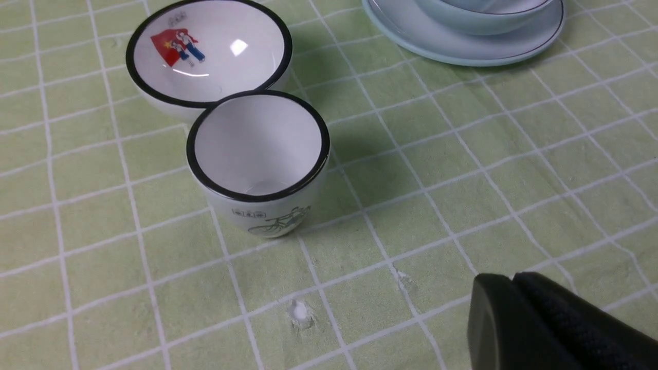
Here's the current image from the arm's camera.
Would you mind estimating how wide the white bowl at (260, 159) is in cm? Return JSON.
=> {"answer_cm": 7.9}
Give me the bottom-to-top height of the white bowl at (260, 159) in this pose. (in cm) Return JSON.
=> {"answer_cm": 7.7}
